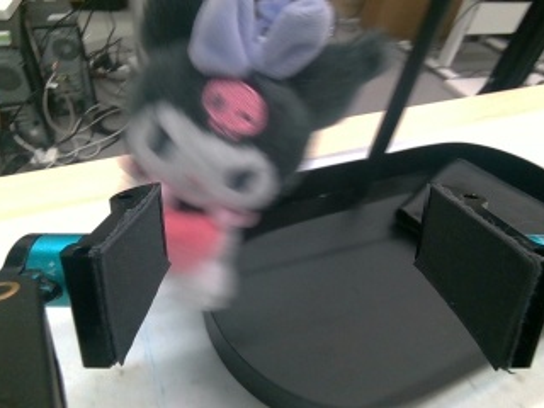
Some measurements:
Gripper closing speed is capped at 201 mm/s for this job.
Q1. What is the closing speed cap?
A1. 201 mm/s

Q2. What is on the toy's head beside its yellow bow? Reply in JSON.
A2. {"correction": "the bow is light purple, not yellow", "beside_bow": "a round pink patch"}

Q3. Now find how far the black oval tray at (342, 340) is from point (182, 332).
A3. 89 millimetres

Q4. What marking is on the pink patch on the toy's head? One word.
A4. Skull

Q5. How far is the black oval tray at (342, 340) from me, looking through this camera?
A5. 209 millimetres

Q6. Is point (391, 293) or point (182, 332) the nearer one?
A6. point (182, 332)

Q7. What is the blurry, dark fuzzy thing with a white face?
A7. A plush toy

